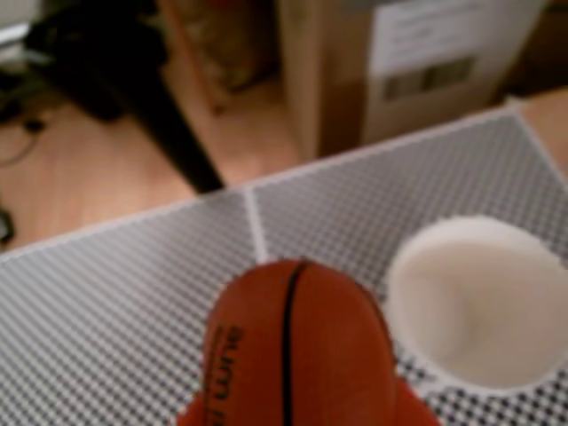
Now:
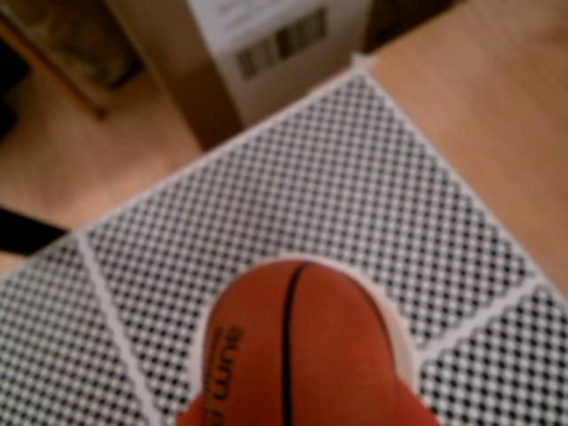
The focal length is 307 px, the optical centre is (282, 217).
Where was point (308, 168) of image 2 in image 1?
[451, 177]
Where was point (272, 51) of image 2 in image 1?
[416, 82]
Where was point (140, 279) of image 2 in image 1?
[290, 232]
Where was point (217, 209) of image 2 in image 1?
[365, 193]
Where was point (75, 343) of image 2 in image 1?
[229, 268]
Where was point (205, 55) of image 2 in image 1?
[361, 75]
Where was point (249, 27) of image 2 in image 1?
[407, 59]
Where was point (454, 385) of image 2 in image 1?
[561, 390]
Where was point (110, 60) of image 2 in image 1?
[239, 68]
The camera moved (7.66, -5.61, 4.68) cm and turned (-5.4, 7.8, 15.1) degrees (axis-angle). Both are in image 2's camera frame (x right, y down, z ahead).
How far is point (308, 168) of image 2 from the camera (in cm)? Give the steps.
Same point in image 1: (451, 177)
Lens distortion: small
Without the rotation = (451, 177) rotated by (5.4, -7.8, -15.1) degrees = (385, 115)
Shift in x = 385 - 308 = 77 px
Pixels from centre = 385 - 282 = 103 px
Depth = (focal length * move right - pixels from centre * move ahead) / shift = (307 * 7.66 - 103 * 4.68) / 77 = (2351.62 - 482.04) / 77 = 1869.58 / 77 = 24.3 cm
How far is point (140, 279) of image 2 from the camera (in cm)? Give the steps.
Same point in image 1: (290, 232)
Lens distortion: small
Without the rotation = (290, 232) rotated by (5.4, -7.8, -15.1) degrees = (248, 206)
Shift in x = 248 - 140 = 108 px
Pixels from centre = 248 - 282 = -34 px
Depth = (focal length * move right - pixels from centre * move ahead) / shift = (307 * 7.66 - (-34) * 4.68) / 108 = (2351.62 - (-159.12)) / 108 = 2510.74 / 108 = 23.2 cm
